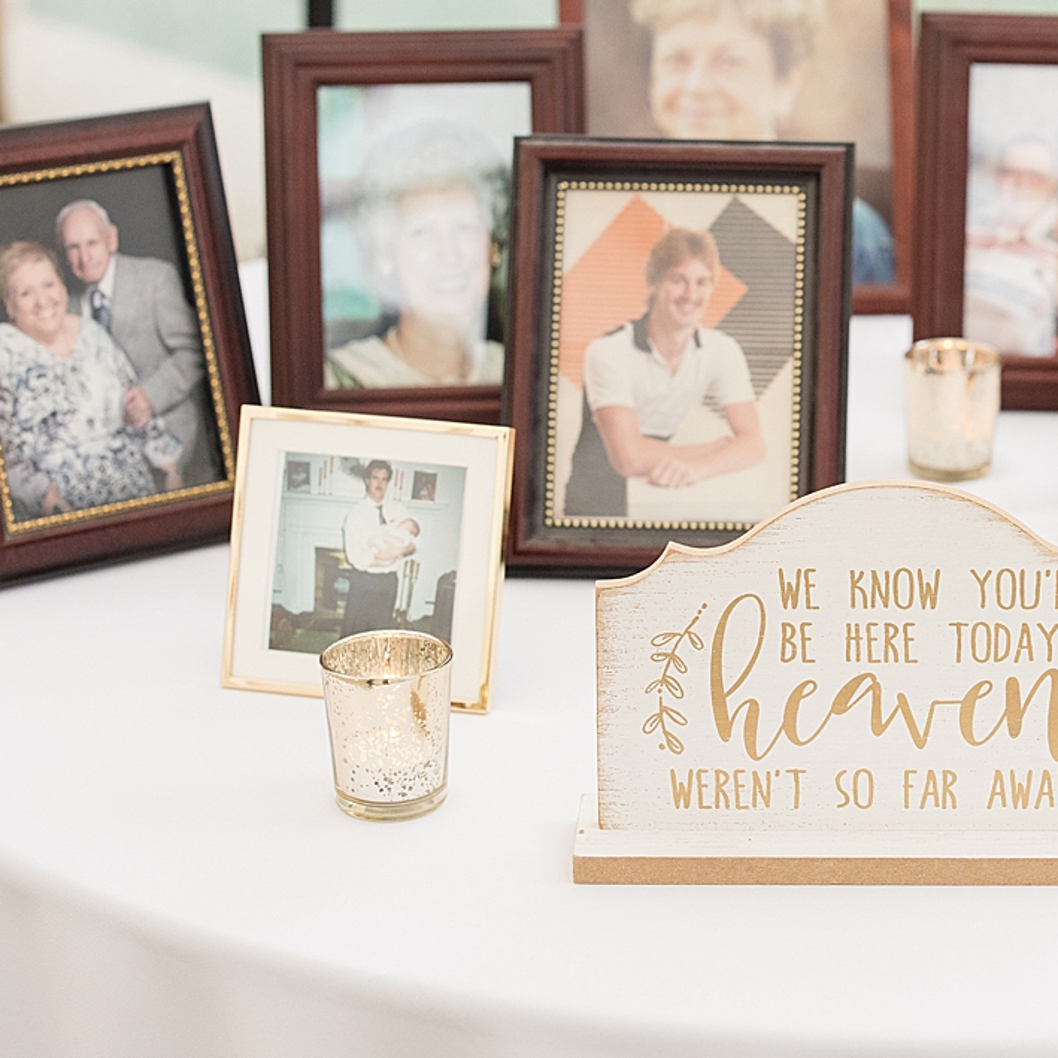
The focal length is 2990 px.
From the framed photo of man in white polo shirt at (672, 342) to the framed photo of woman with short gray hair at (757, 36) it is 0.4 m.
The framed photo of man in white polo shirt at (672, 342) sits 1.4 m from the camera.
The framed photo of woman with short gray hair at (757, 36) lies at roughly 1.8 m from the camera.
Relative to the camera, the spot at (369, 475) sits at a depth of 1.3 m.
The spot at (433, 466) sits 1.3 m from the camera.
The estimated distance from the spot at (369, 475) to the spot at (343, 93) is 0.3 m.
The depth of the spot at (343, 93) is 1.5 m.
